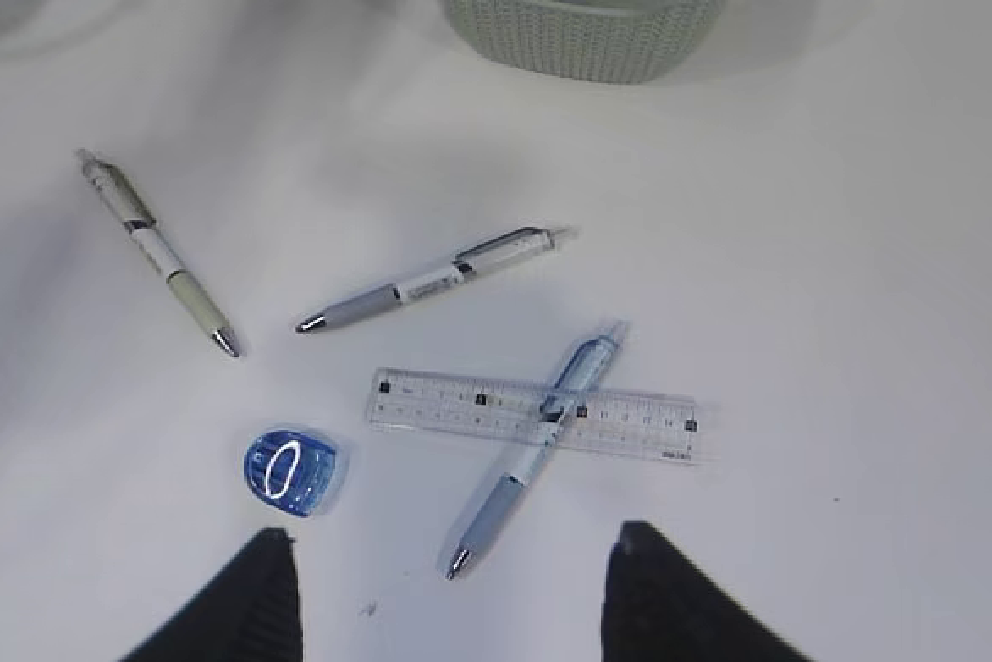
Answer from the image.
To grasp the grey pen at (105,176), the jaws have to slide left.
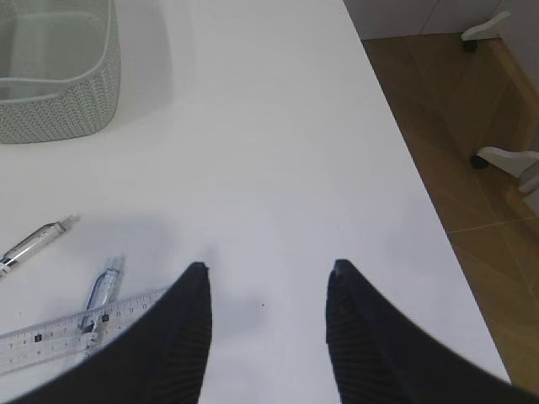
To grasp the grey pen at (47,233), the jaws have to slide left.
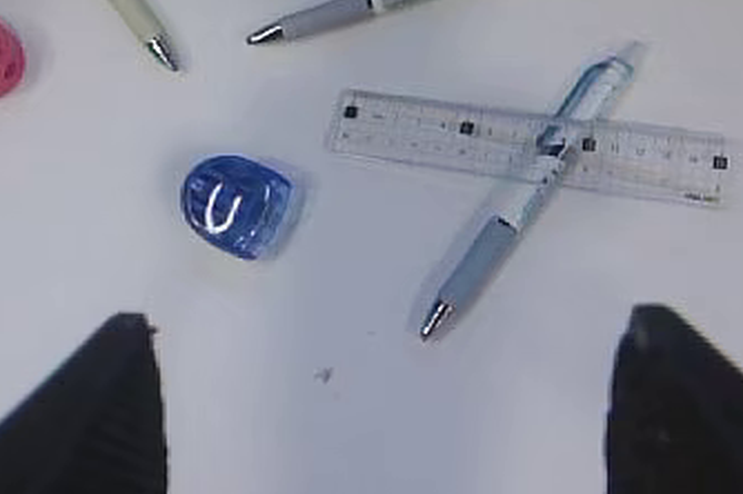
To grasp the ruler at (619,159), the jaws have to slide right.
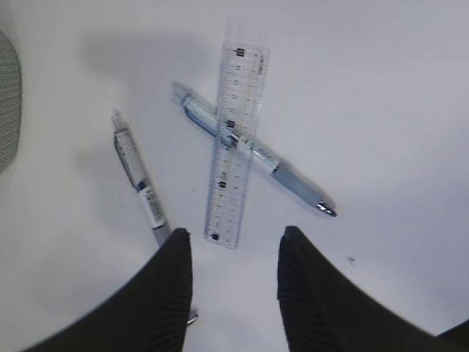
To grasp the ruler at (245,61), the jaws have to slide right.
